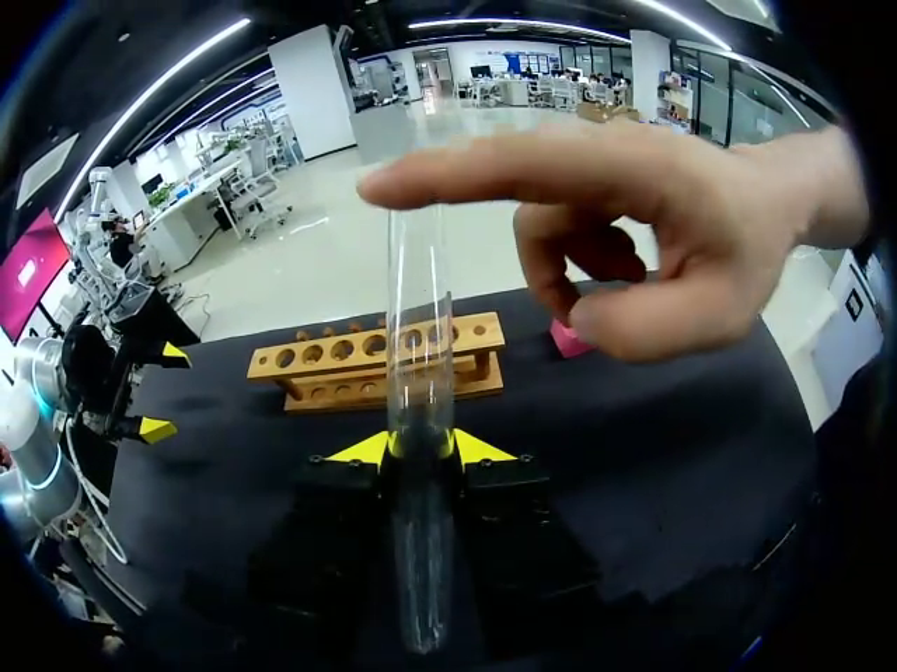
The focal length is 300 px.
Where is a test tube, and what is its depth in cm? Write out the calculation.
Position in the image: (418, 318)
Opposite edges: (390, 430), (452, 430)
Span in the image = 452 − 390 = 62 px
True span ≈ 2.0 cm
Distance from the camera = focal length × true span / span in the image = 300 × 2.0 / 62 = 9.7 cm
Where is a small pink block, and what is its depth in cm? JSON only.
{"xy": [568, 343], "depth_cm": 28.6}
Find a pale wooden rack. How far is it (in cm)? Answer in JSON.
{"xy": [334, 371], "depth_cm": 23.9}
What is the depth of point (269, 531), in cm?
21.1
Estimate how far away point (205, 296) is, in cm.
202.8
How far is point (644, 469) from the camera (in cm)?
20.1
